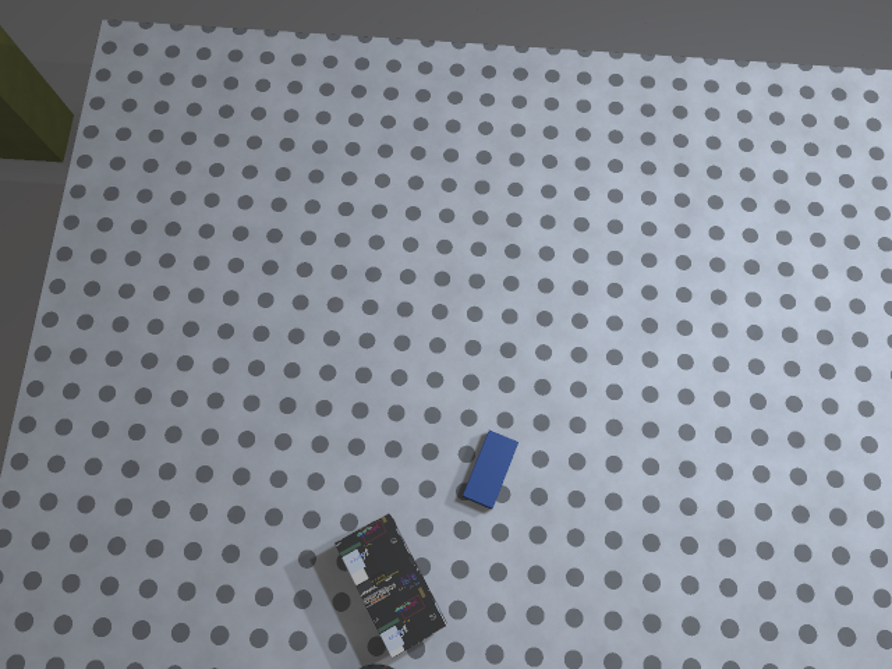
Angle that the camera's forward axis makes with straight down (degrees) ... 16°
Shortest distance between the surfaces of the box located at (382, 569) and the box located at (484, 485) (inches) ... 3.9 inches
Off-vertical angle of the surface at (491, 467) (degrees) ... 90°
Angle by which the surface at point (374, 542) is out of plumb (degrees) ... 90°
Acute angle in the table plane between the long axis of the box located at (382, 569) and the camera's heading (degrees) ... 31°
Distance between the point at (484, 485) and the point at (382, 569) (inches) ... 7.0 inches
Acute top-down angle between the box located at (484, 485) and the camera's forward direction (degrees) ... 20°
